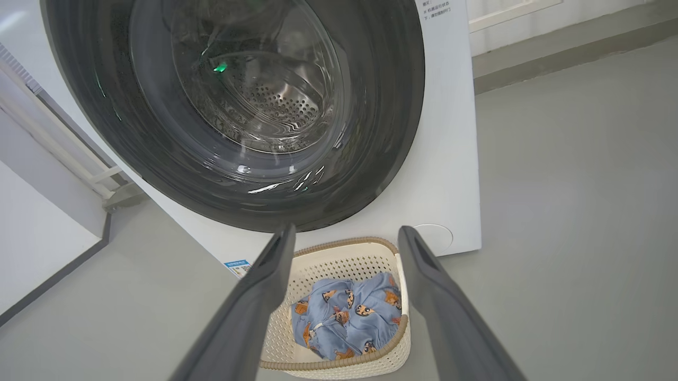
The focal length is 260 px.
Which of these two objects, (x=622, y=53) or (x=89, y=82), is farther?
(x=622, y=53)

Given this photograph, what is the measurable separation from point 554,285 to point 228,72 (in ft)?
2.043

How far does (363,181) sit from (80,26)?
0.399 metres

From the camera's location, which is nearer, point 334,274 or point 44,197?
point 334,274

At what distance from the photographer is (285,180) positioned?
0.429 meters

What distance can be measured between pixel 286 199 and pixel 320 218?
0.064 metres

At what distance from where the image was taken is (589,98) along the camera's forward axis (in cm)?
75.2

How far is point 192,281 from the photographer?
2.601ft

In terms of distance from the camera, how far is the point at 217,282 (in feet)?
2.442

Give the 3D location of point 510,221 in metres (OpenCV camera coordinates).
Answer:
(0.363, 0.065, 0.550)

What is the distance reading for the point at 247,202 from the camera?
1.431 ft

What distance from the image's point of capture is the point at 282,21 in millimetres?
320

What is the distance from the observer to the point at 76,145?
1.412m

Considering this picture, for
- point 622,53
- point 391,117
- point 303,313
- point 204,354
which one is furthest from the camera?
point 622,53

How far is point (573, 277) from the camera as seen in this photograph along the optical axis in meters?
0.424

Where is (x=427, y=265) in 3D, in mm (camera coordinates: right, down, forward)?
(29, 24, 85)

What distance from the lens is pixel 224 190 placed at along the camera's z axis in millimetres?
431

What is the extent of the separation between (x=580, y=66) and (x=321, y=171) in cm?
111.0

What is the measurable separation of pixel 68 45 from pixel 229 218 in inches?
12.29

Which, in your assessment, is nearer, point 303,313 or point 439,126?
point 439,126

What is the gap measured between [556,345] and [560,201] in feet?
1.001

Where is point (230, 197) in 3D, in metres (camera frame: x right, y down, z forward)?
(-0.179, 0.011, 0.434)

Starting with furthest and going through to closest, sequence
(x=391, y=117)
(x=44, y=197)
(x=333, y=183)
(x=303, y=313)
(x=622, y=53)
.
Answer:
(x=44, y=197) > (x=622, y=53) > (x=303, y=313) > (x=333, y=183) > (x=391, y=117)
